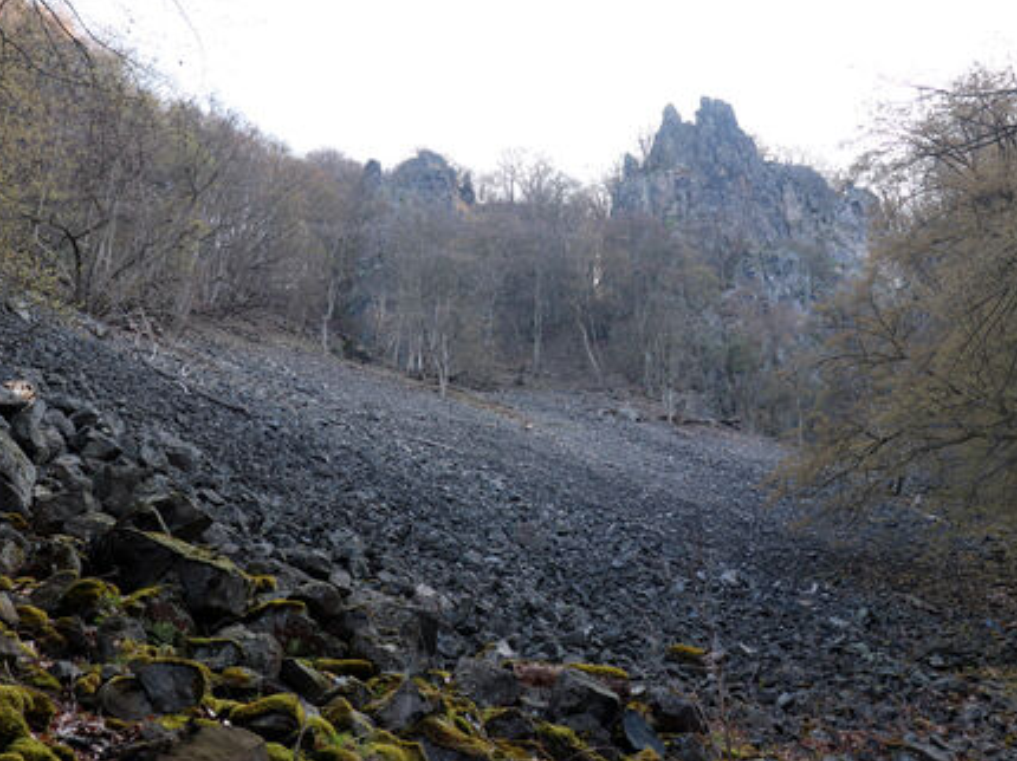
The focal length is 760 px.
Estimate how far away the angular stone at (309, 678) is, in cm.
380.7
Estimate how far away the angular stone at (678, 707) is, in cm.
474.2
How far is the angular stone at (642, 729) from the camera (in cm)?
445.7
